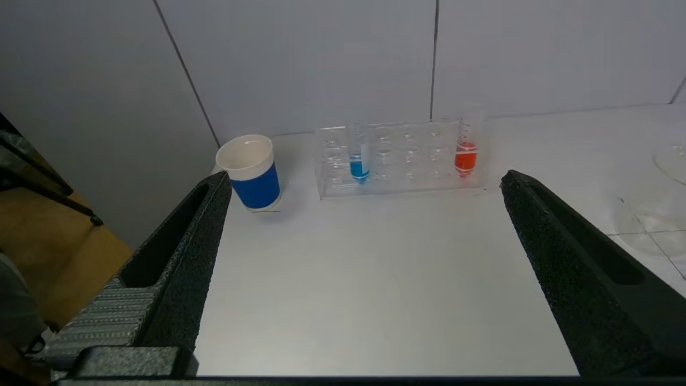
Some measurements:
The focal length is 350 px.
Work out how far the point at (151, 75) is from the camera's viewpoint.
0.592 metres
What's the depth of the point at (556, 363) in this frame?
0.315 metres
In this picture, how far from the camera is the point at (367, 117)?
0.625 metres
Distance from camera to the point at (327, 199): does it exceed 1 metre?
no
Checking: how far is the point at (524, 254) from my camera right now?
0.398 metres
